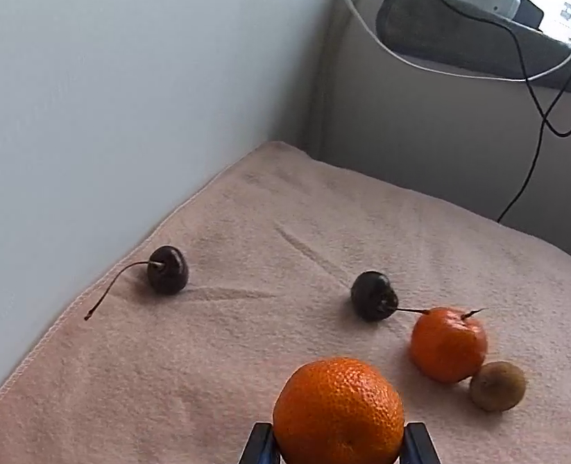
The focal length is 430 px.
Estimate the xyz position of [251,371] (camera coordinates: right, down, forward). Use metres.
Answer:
(-0.016, 0.063, 0.187)

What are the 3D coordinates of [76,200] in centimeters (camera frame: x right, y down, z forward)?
(-9.5, -1.8, 18.0)

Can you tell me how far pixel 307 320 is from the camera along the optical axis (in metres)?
0.220

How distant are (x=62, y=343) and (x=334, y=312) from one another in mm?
143

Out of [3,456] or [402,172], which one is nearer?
[3,456]

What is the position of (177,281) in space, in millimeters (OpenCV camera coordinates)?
(-57, 24, 221)

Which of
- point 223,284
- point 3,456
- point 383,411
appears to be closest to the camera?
point 383,411

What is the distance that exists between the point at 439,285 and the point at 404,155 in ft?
0.899

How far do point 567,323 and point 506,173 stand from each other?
0.252m

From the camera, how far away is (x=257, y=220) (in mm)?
292

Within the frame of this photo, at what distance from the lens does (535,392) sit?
197 millimetres

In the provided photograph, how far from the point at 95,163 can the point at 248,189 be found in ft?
0.505

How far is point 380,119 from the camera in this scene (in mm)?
496

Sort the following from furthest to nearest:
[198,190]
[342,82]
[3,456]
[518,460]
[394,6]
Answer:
1. [342,82]
2. [394,6]
3. [198,190]
4. [518,460]
5. [3,456]

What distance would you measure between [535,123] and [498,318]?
293mm

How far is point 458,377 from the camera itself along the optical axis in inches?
7.44

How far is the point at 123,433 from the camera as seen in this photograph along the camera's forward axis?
0.149 metres

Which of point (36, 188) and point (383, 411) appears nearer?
point (383, 411)

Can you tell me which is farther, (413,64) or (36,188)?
(413,64)

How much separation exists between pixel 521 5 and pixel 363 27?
0.659 feet

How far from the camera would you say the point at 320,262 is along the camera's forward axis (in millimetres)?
266

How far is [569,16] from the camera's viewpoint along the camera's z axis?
36.72 inches

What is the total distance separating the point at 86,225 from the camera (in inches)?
7.58
